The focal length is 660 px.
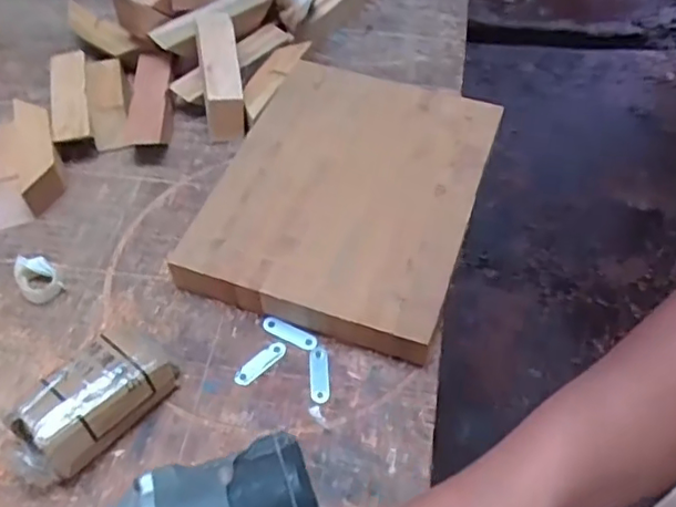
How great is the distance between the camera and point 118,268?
2.174 ft

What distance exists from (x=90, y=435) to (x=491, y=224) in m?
1.45

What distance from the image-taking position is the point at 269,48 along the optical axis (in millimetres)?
811

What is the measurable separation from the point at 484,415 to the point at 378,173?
0.93 m

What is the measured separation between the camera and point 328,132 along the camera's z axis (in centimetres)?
71.6

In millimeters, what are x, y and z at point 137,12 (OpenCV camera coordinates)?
(-235, -283, 770)

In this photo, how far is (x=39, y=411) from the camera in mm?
515

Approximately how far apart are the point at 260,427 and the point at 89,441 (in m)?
0.14

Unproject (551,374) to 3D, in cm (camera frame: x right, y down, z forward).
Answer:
(47.1, 26.8, 144.7)

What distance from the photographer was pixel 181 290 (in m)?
0.64

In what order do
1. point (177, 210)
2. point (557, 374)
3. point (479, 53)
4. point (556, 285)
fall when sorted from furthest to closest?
1. point (479, 53)
2. point (556, 285)
3. point (557, 374)
4. point (177, 210)

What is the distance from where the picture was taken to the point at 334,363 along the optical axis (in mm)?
594

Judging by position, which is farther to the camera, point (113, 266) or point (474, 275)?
point (474, 275)

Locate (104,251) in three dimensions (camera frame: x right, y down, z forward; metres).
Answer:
(-0.240, -0.002, 0.676)

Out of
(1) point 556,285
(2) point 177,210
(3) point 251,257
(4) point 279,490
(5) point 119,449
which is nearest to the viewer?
(4) point 279,490

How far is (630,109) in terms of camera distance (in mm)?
2137

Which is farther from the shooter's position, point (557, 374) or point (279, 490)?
point (557, 374)

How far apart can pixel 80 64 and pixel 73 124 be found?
0.10 metres

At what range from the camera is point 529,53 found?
2.52 m

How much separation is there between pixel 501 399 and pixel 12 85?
113.7cm

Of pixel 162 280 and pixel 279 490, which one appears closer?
pixel 279 490

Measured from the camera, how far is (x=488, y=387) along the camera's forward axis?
147.4 cm

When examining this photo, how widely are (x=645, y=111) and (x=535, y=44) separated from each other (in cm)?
57.9
